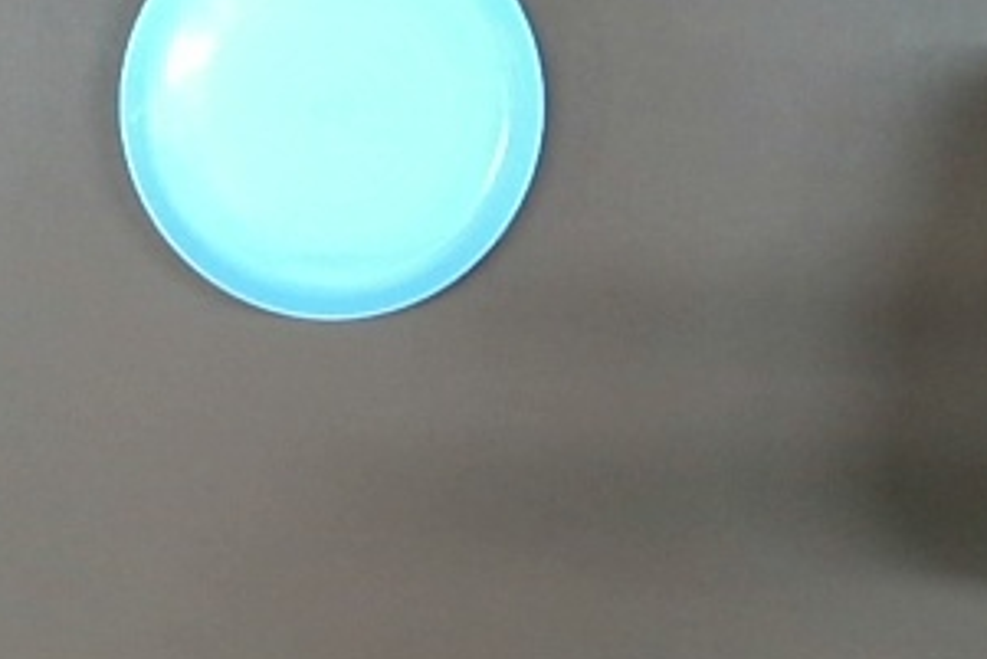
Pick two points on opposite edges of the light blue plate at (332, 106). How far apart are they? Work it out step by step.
Actual size ≈ 18.4 cm
Edge pixels: (122, 106), (542, 106)
Size in pixels = 542 − 122 = 420 px
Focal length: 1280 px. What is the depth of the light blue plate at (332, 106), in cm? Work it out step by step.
Depth = focal length × actual size / size in pixels = 1280 × 18.4 / 420 = 56.1 cm
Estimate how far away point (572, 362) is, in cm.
59.7
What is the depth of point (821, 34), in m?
0.579
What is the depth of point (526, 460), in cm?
60.4
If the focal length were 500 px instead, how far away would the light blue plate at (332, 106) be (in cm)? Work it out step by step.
Depth = focal length × actual size / size in pixels = 500 × 18.4 / 420 = 21.9 cm
